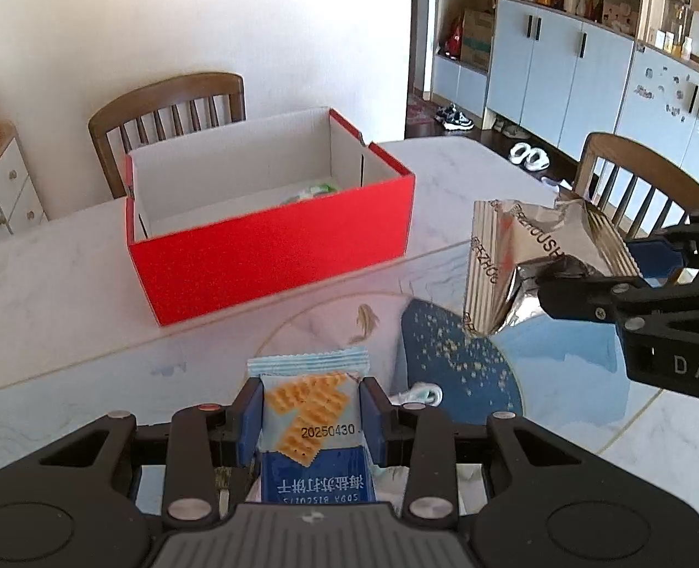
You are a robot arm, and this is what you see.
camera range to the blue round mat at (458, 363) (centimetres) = 37.0
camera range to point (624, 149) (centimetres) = 80.1
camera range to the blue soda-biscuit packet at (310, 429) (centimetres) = 14.4
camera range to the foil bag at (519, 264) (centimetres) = 16.5
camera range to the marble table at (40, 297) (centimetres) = 40.7
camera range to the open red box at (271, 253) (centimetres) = 38.3
